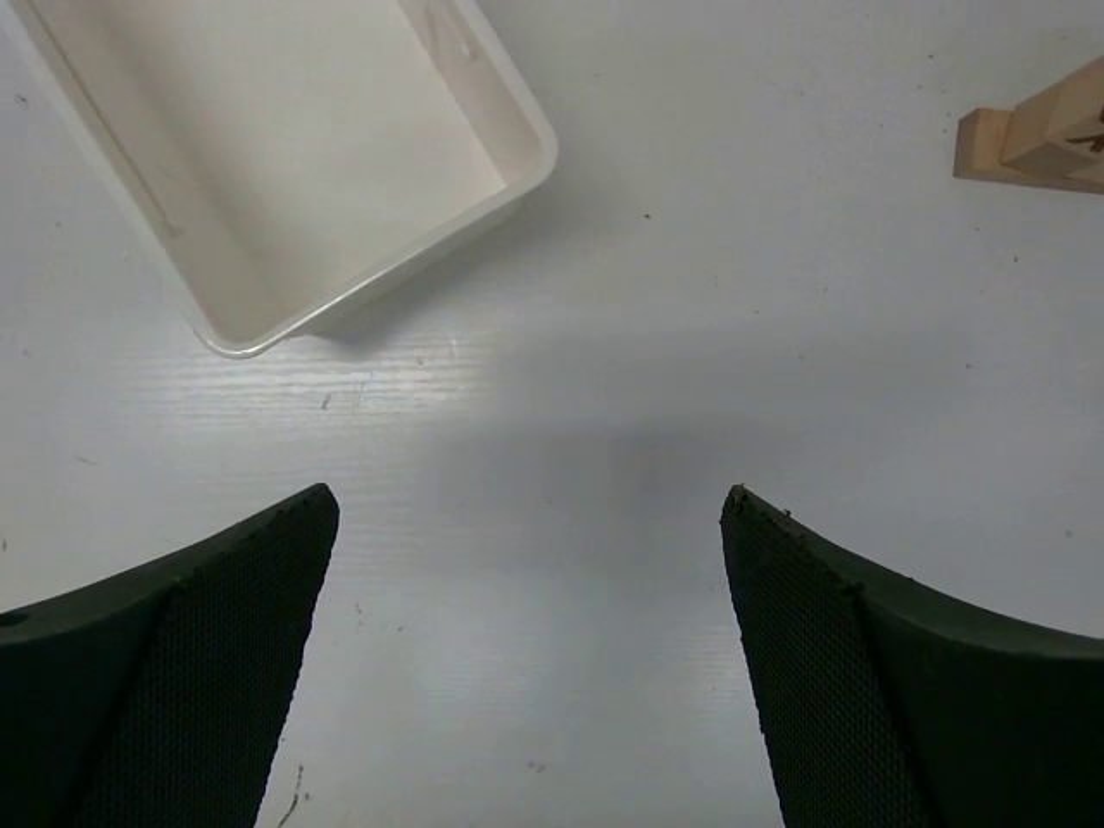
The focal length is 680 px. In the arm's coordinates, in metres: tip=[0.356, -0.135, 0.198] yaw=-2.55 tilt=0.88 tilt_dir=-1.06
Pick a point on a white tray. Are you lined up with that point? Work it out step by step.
White tray: at (297, 150)
Going straight down, the gripper lands at: (504, 449)
Offset right in the image ≈ -0.100 m
Offset up in the image ≈ 0.140 m
Image right, in the arm's axes = (cos(yaw), sin(yaw)) = (cos(-2.55), sin(-2.55)) = (-0.830, -0.558)
Image up, in the arm's axes = (-sin(yaw), cos(yaw)) = (0.558, -0.830)
Move = offset right · image right + offset up · image up = -0.100 · (-0.830, -0.558) + 0.140 · (0.558, -0.830) = (0.161, -0.060) m
Goal = tip + move = (0.356, -0.135) + (0.161, -0.060) = (0.517, -0.195) m
Distance to move = √(0.161² + (-0.060)²) = 0.172 m
Lined up (within 0.02 m)? 0.172 ≥ 0.02, so no
